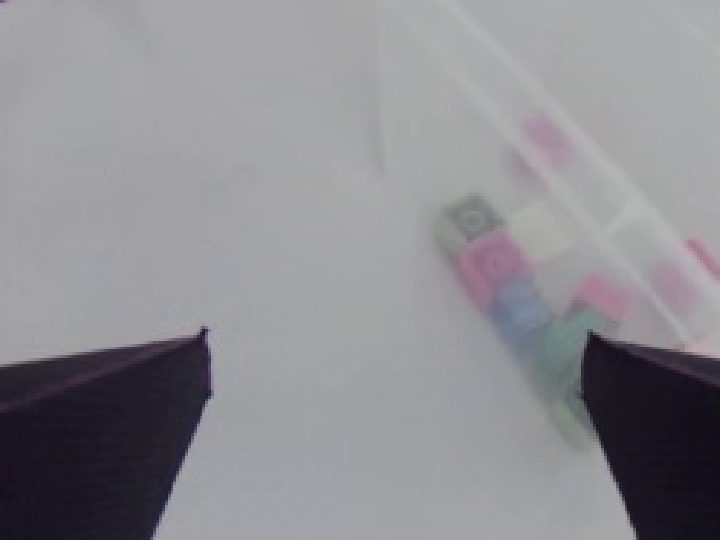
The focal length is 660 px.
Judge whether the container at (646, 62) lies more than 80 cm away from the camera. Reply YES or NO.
NO
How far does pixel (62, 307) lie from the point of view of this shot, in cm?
36.5 cm
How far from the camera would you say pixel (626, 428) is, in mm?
89 mm
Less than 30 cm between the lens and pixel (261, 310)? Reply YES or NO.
NO
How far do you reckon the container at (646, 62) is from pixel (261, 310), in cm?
28.1 cm
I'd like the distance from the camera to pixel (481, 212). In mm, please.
329 mm
